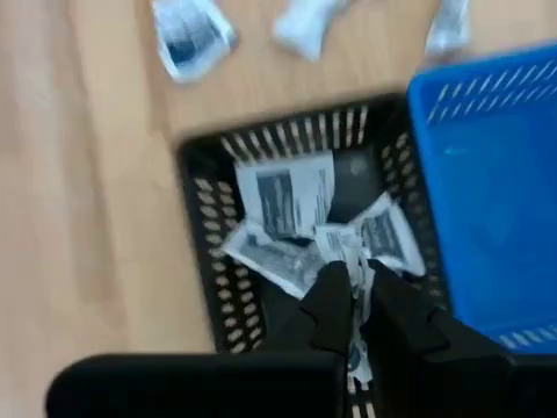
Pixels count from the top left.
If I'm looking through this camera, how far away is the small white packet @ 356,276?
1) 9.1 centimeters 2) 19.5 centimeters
1) 9.1 centimeters

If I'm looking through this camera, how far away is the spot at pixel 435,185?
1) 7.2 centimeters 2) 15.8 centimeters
2) 15.8 centimeters

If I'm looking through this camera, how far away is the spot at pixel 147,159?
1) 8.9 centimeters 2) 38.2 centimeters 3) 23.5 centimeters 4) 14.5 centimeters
3) 23.5 centimeters

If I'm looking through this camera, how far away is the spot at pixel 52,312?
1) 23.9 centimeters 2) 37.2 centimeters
1) 23.9 centimeters

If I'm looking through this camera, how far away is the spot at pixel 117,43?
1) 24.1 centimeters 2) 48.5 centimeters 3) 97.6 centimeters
1) 24.1 centimeters

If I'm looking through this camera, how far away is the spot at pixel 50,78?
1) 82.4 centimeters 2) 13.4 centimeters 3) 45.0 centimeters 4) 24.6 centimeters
4) 24.6 centimeters

